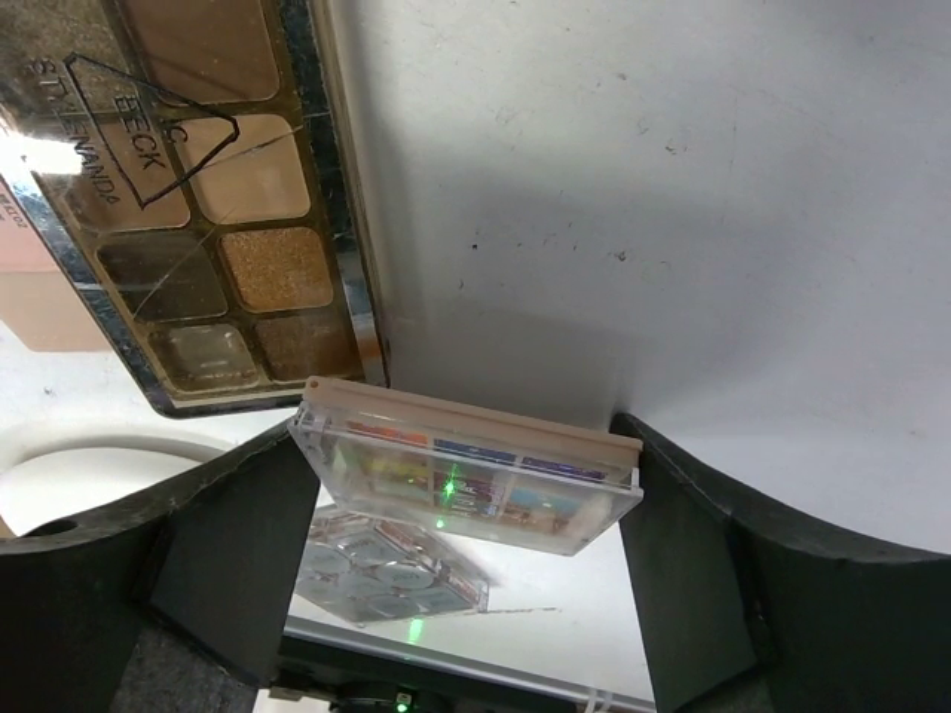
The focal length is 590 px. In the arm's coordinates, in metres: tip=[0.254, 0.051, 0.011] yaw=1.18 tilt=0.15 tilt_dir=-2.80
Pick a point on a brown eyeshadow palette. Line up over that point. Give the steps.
Brown eyeshadow palette: at (225, 223)
Spot straight below the gripper: (465, 427)
Error right in the picture: about -0.037 m
Error up in the picture: about 0.065 m
Picture right, in the arm's axes = (cos(yaw), sin(yaw)) = (cos(1.18), sin(1.18)) = (0.381, 0.925)
Picture up, in the arm's axes = (-sin(yaw), cos(yaw)) = (-0.925, 0.381)
Move = error right * picture right + error up * picture up = -0.037 * (0.381, 0.925) + 0.065 * (-0.925, 0.381) = (-0.074, -0.009) m
New position = tip + move = (0.254, 0.051) + (-0.074, -0.009) = (0.180, 0.042) m
Distance to move = sqrt((-0.074)^2 + (-0.009)^2) = 0.075 m
Lined up before the move (within 0.02 m)? 0.075 >= 0.02, so no
